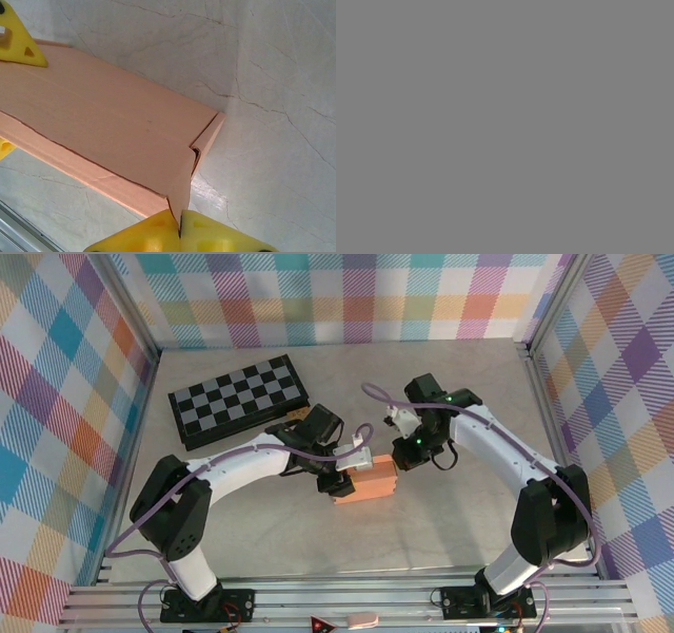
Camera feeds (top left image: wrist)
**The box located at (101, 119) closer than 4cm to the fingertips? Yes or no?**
no

